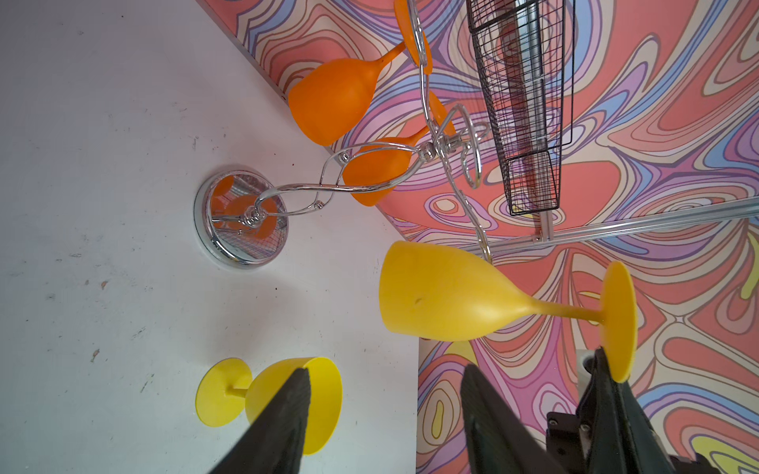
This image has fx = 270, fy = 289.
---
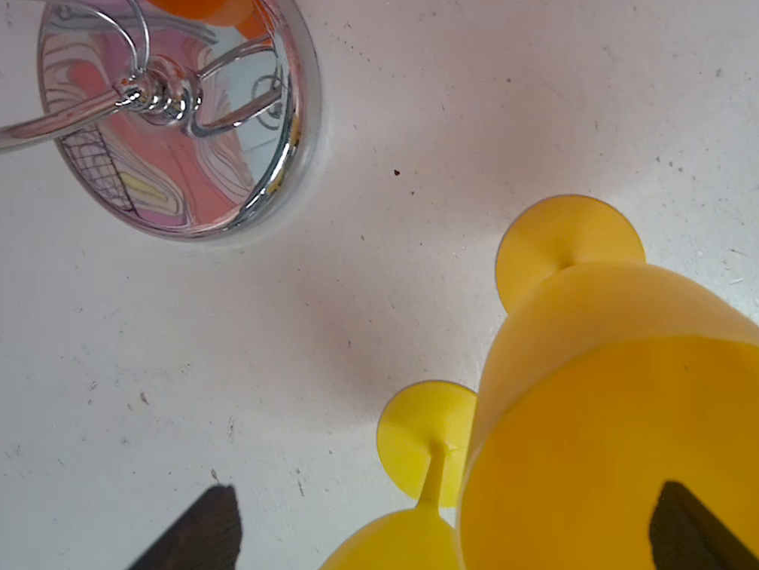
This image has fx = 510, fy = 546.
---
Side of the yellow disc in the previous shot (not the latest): left.
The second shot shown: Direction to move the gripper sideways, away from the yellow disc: left.
